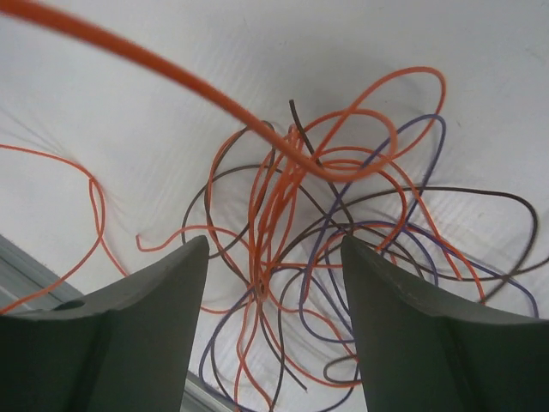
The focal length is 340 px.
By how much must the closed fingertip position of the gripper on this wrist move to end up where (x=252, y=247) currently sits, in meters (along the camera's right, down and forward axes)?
(-0.012, 0.004, 0.048)

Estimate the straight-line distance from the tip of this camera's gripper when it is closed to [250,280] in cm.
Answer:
6.7

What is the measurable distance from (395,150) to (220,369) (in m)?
0.181

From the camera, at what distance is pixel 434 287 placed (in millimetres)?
91

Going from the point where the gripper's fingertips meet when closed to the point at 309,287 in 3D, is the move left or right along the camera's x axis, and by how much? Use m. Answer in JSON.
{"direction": "right", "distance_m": 0.022}

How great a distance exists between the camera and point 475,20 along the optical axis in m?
0.162

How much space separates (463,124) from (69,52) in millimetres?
233

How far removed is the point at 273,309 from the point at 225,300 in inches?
1.25

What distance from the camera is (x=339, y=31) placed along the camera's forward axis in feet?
0.571

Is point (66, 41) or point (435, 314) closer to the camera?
point (435, 314)

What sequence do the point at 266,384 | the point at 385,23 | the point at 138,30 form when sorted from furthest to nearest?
the point at 266,384, the point at 138,30, the point at 385,23

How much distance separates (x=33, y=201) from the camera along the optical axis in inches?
9.14

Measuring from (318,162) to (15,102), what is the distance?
204 mm

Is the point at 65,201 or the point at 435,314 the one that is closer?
the point at 435,314

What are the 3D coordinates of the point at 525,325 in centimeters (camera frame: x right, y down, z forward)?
(3.1, 1.4, 4.1)

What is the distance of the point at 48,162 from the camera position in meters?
0.224

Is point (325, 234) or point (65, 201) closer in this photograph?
point (325, 234)

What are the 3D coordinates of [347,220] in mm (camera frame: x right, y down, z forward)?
(41, 5, 191)

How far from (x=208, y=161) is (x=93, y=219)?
93mm

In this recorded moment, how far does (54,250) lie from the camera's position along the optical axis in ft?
0.776

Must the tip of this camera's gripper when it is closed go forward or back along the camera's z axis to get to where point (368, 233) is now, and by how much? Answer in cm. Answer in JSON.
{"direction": "forward", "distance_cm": 4.1}

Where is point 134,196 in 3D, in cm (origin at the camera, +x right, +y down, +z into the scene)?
(-9.1, -0.9, 21.5)

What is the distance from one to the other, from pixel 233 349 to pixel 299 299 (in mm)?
60

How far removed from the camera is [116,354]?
0.064m

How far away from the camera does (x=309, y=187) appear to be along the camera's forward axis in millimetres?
192

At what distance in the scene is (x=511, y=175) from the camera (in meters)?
0.171

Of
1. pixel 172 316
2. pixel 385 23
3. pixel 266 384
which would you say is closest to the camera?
pixel 172 316
